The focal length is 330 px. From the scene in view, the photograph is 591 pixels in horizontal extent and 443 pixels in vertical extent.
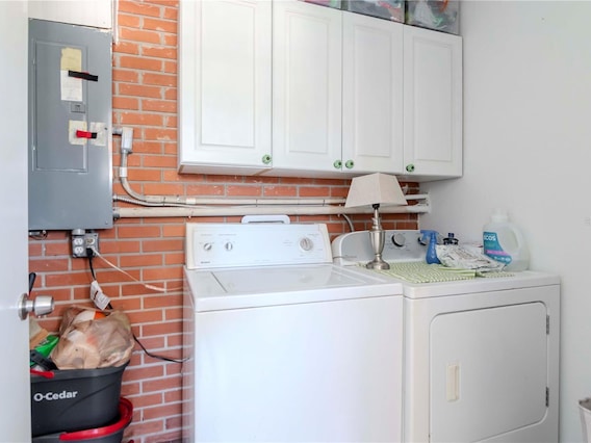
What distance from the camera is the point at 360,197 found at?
1.61m

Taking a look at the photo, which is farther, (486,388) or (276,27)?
(276,27)

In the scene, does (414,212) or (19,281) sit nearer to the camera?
(19,281)

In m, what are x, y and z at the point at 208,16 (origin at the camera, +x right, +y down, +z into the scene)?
(-0.38, -0.90, 1.43)

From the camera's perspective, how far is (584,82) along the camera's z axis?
1.35 m

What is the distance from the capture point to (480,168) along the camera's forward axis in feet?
5.91

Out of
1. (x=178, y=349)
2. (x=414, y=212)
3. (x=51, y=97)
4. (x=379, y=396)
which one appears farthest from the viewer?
(x=414, y=212)

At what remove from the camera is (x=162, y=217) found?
1630 millimetres

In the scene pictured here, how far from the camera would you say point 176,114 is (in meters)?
1.64

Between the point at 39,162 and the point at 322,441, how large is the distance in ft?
5.13

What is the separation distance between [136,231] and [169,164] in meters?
0.36

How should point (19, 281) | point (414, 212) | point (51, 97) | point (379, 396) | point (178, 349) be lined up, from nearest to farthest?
point (19, 281)
point (379, 396)
point (51, 97)
point (178, 349)
point (414, 212)

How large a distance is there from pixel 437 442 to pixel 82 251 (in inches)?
64.4

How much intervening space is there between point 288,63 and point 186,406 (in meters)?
1.56

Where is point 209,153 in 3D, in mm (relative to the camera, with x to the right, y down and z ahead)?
(-381, -302, 1446)

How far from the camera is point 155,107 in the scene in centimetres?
160

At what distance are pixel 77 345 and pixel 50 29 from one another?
52.2 inches

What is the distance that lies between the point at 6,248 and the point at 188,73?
101cm

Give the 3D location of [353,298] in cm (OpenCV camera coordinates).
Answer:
(20, 27, 113)

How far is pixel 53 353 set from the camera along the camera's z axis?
1247mm

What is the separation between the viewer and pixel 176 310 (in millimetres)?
1649

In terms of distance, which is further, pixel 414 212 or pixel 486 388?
pixel 414 212

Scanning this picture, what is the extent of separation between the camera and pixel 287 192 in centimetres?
188
